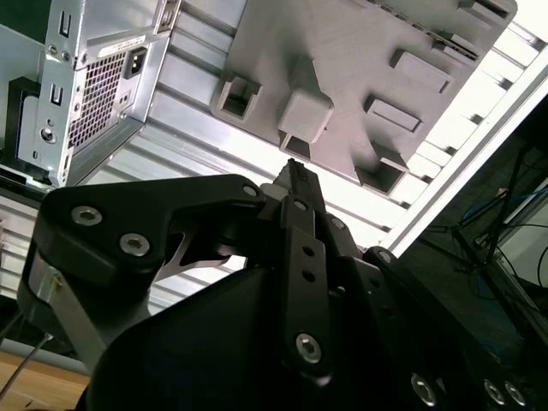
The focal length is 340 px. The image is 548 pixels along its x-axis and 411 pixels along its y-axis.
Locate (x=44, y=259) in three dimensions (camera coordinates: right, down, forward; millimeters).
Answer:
(-51, 13, 75)

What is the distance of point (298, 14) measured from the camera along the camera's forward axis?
300 mm

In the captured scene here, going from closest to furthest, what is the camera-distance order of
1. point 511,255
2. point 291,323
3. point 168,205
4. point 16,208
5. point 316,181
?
point 291,323
point 168,205
point 316,181
point 16,208
point 511,255

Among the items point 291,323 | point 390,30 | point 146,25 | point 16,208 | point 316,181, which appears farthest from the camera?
point 16,208

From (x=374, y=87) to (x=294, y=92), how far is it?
0.162 metres

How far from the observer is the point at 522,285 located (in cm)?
140.3

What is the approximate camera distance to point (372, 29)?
303mm

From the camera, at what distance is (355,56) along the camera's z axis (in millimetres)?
316

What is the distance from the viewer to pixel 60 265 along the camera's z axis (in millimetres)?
73

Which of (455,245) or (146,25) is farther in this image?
(455,245)

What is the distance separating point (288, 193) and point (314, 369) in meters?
0.083

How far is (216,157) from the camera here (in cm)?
38.4

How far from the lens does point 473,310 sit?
162.9cm

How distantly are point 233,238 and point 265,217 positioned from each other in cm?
1.3

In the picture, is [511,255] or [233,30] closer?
[233,30]

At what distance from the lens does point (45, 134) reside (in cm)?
19.5

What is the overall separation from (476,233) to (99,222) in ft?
5.215

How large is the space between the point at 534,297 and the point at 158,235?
6.069ft

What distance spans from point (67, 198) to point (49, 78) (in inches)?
5.46

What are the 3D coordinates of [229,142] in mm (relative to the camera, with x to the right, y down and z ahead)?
(-47, -67, 373)

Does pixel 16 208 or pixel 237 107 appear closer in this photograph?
pixel 237 107

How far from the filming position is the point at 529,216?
3.995 feet

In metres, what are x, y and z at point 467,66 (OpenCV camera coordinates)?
(0.182, -0.128, 0.314)
